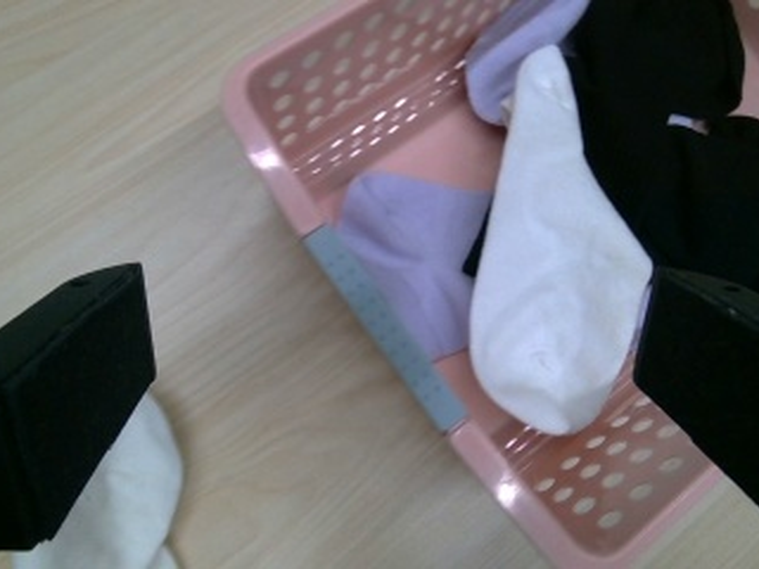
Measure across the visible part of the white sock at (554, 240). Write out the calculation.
True span ≈ 7.4 cm
Endpoints: (489, 227), (647, 259)
Span in the image = √((647 - 489)² + (259 - 227)²) = 161 px
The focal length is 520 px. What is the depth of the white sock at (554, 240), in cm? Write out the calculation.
Distance from the camera = focal length × true span / span in the image = 520 × 7.4 / 161 = 23.9 cm
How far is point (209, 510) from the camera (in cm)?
23.3
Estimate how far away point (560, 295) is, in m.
0.24
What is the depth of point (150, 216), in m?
0.26
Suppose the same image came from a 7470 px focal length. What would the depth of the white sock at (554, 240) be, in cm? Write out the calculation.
Distance from the camera = focal length × true span / span in the image = 7470 × 7.4 / 161 = 343.3 cm
